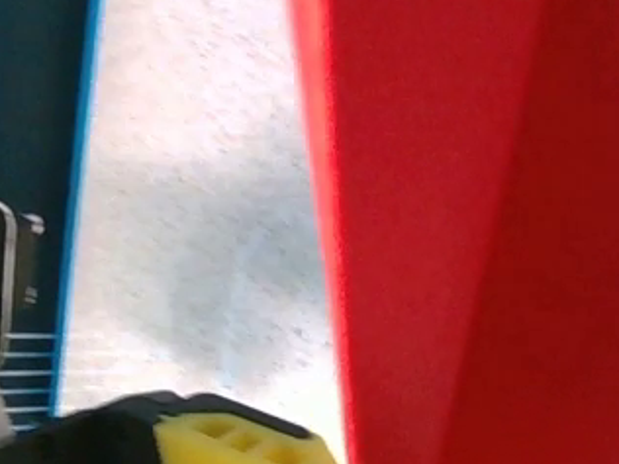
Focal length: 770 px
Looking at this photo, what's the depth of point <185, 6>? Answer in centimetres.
54.3 centimetres

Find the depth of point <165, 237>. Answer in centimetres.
54.3 centimetres

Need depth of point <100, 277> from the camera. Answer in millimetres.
648 millimetres

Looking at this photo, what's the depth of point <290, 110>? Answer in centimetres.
41.5 centimetres

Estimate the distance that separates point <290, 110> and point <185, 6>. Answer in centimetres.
17.4 centimetres

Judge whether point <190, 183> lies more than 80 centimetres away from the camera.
no

